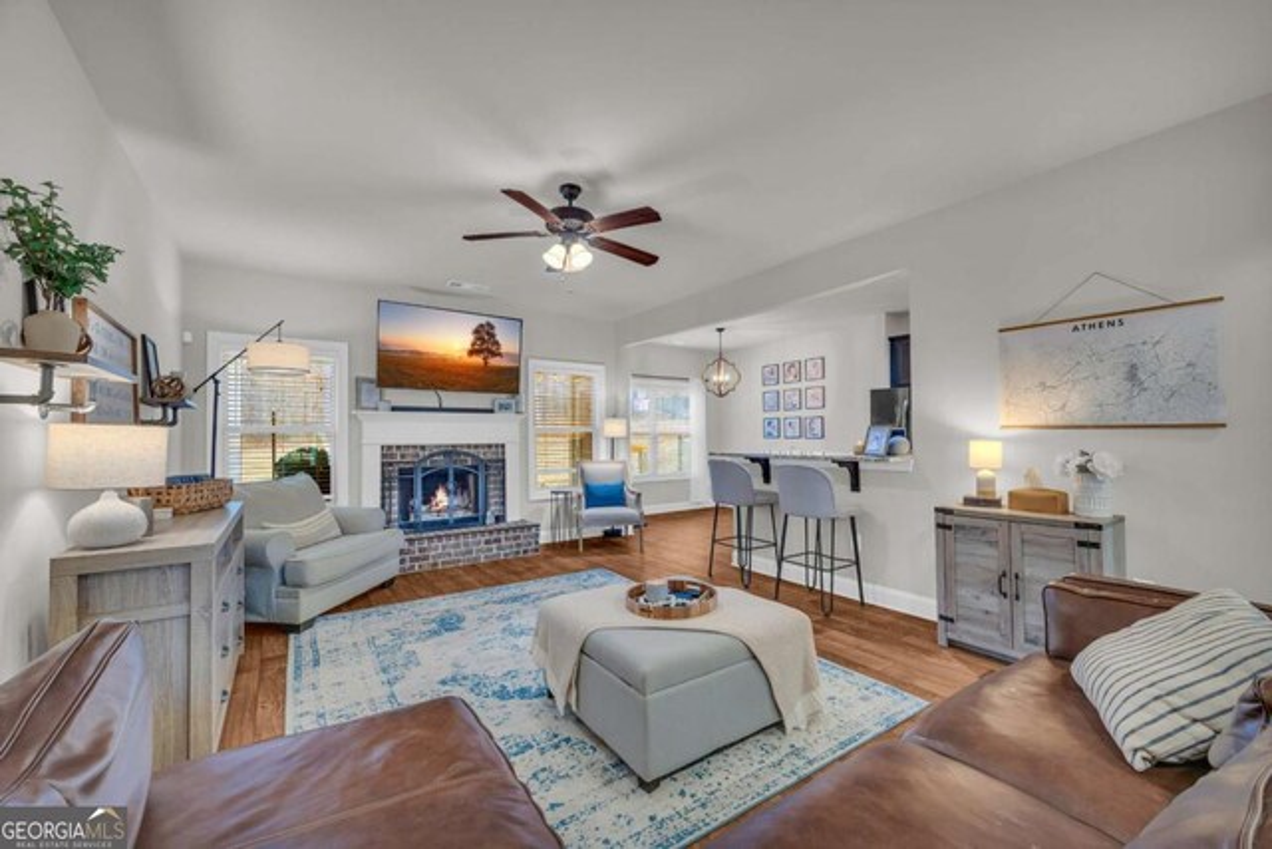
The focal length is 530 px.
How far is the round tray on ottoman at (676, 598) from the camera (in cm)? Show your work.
Edge pixels: (625, 598), (717, 598)
Actual span ~ 39.0 cm
Span in the image = 717 - 625 = 92 px
Depth = focal length * actual span / span in the image = 530 * 39.0 / 92 = 224.7 cm
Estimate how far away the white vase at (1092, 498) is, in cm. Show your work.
Edge pixels: (1092, 473), (1092, 517)
Actual span ~ 22.4 cm
Span in the image = 517 - 473 = 44 px
Depth = focal length * actual span / span in the image = 530 * 22.4 / 44 = 269.8 cm
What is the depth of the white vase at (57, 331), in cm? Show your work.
Edge pixels: (21, 331), (84, 332)
Actual span ~ 17.5 cm
Span in the image = sqrt((84 - 21)**2 + (332 - 331)**2) = 63 px
Depth = focal length * actual span / span in the image = 530 * 17.5 / 63 = 147.2 cm
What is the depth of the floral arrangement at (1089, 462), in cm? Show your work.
Edge pixels: (1056, 462), (1123, 466)
Actual span ~ 33.9 cm
Span in the image = sqrt((1123 - 1056)**2 + (466 - 462)**2) = 67 px
Depth = focal length * actual span / span in the image = 530 * 33.9 / 67 = 268.2 cm
